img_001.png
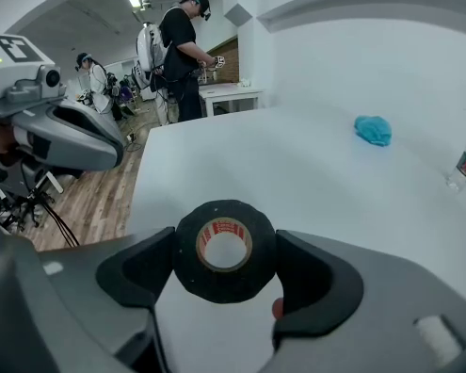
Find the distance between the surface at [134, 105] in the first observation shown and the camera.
Approximately 394.7 cm
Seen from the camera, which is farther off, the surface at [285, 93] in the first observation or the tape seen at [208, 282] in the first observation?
The surface at [285, 93] in the first observation
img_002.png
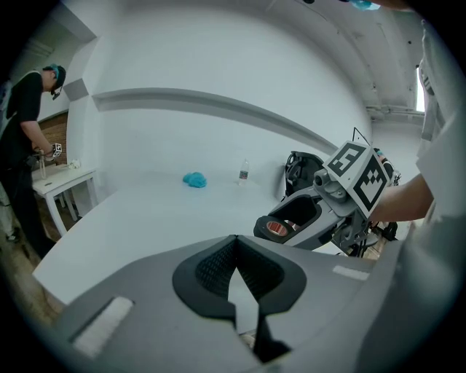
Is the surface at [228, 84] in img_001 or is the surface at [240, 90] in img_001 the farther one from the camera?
The surface at [228, 84] in img_001
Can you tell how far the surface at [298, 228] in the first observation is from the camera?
Approximately 19.9 cm
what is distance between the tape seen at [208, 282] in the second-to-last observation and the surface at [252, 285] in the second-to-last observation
Approximately 3.2 cm
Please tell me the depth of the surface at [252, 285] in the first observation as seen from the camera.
Approximately 9.2 cm
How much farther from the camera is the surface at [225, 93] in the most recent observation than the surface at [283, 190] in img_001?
53.1 cm
